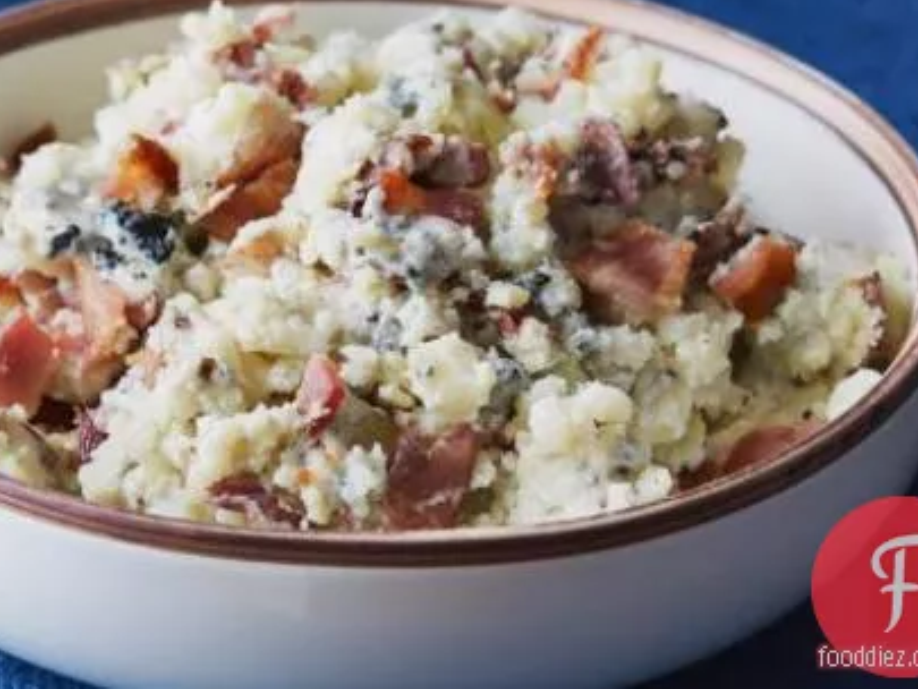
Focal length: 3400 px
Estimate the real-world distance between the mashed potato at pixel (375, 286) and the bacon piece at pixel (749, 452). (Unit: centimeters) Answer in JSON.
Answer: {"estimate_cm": 7.5}
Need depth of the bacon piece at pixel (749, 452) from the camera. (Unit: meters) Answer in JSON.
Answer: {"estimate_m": 0.622}
